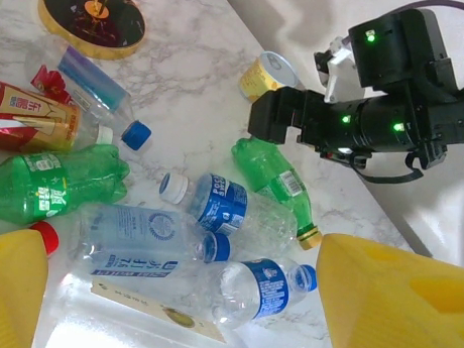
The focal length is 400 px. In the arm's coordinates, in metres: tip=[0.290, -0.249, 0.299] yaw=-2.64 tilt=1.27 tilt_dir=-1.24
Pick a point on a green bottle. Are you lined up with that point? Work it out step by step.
Green bottle: at (30, 189)
Spot straight below the gripper: below the image
Error right in the image ≈ -0.023 m
Error up in the image ≈ 0.135 m
Image right, in the arm's axes = (cos(yaw), sin(yaw)) = (cos(-2.64), sin(-2.64)) = (-0.877, -0.481)
Image up, in the arm's axes = (-sin(yaw), cos(yaw)) = (0.481, -0.877)
Move = error right · image right + error up · image up = -0.023 · (-0.877, -0.481) + 0.135 · (0.481, -0.877) = (0.085, -0.107) m
Target = tip + move = (0.290, -0.249) + (0.085, -0.107) = (0.375, -0.356) m
Distance to move = √(0.085² + (-0.107)²) = 0.137 m
Lined up (within 0.02 m)? 0.137 ≥ 0.02, so no
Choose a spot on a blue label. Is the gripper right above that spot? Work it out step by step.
Blue label: at (267, 272)
Spot straight below the gripper: below the image
Error right in the image ≈ 0.218 m
Error up in the image ≈ 0.110 m
Image right, in the arm's axes = (cos(yaw), sin(yaw)) = (cos(-2.64), sin(-2.64)) = (-0.877, -0.481)
Image up, in the arm's axes = (-sin(yaw), cos(yaw)) = (0.481, -0.877)
Move = error right · image right + error up · image up = 0.218 · (-0.877, -0.481) + 0.110 · (0.481, -0.877) = (-0.138, -0.201) m
Target = tip + move = (0.290, -0.249) + (-0.138, -0.201) = (0.152, -0.450) m
Distance to move = √((-0.138)² + (-0.201)²) = 0.244 m
Lined up (within 0.02 m)? 0.244 ≥ 0.02, so no
